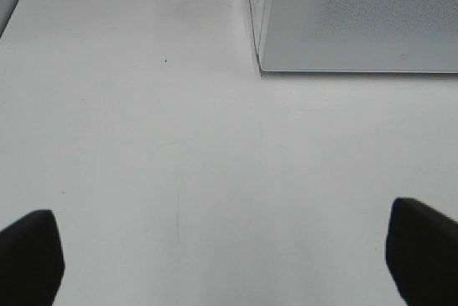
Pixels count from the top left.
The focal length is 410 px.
- Determine the displacement, expressed in the gripper frame, that brings the fingertips to the microwave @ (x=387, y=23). I need it in mm.
- Right 189 millimeters; up 46 millimeters; forward 393 millimeters
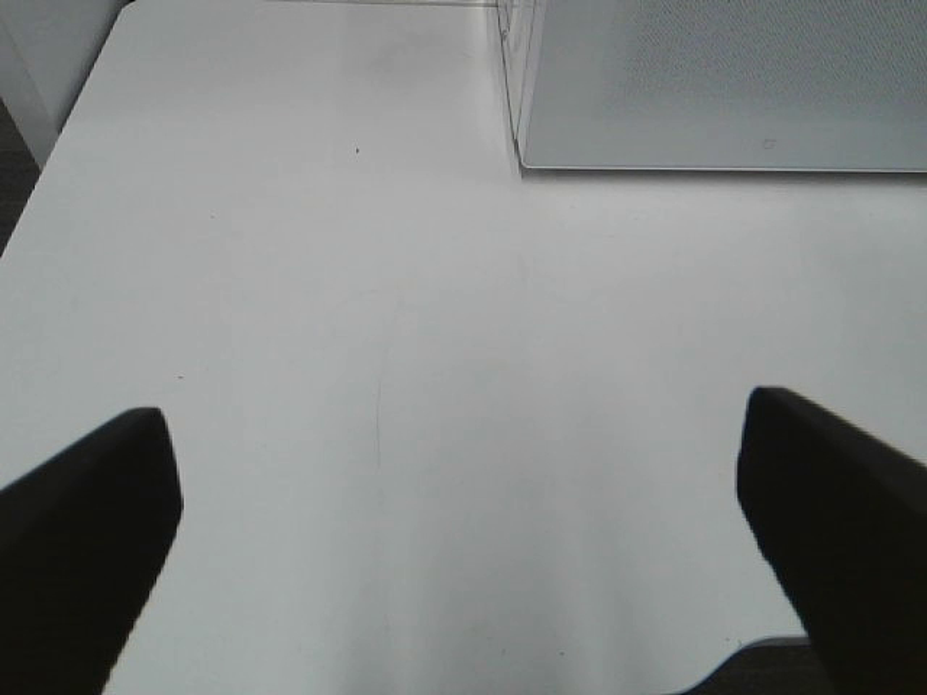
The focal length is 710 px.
- Determine the displacement, expressed in the gripper frame, that brings the fingertips to the microwave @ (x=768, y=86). I need it in mm.
- Right 208 millimeters; up 45 millimeters; forward 394 millimeters
